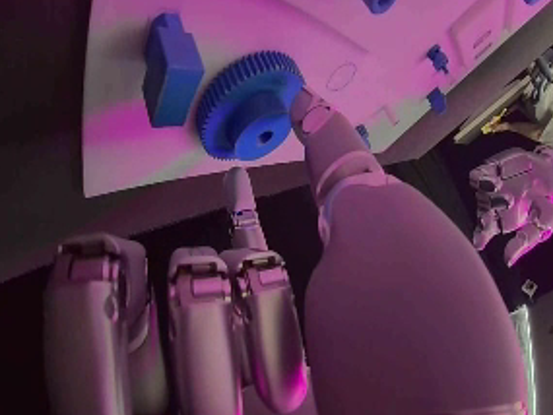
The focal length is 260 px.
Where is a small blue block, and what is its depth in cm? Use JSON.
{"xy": [173, 70], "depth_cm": 6.2}
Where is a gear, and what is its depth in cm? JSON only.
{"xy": [251, 105], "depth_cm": 11.4}
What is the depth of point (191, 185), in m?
0.178
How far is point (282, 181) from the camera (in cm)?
28.9
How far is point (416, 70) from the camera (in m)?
0.212
